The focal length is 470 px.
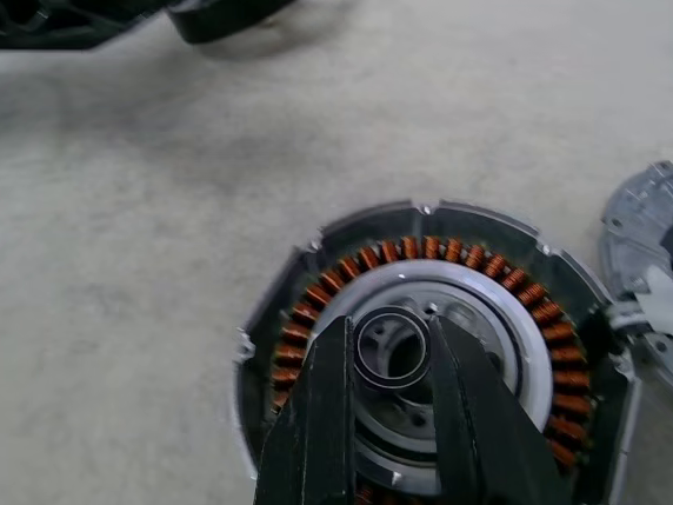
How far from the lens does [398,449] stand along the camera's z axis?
0.092 metres

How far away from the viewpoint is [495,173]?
0.529 ft

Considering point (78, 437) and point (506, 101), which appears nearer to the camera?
point (78, 437)

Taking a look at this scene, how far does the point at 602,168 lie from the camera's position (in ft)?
0.516

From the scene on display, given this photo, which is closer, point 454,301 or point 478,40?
point 454,301

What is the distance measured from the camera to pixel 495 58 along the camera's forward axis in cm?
19.9

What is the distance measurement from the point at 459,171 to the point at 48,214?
15.7 cm

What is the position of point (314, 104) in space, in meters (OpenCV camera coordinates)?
(-0.009, -0.062, 0.195)

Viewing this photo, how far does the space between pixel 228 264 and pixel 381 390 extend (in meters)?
0.078

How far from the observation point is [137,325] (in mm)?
148

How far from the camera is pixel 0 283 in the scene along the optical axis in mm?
166

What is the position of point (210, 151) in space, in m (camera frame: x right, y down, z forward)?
(-0.051, -0.041, 0.188)

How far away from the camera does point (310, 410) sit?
0.070m

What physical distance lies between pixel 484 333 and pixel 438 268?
19 millimetres

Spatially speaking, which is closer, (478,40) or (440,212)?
(440,212)

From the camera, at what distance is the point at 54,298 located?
0.158 meters

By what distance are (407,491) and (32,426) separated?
0.373ft
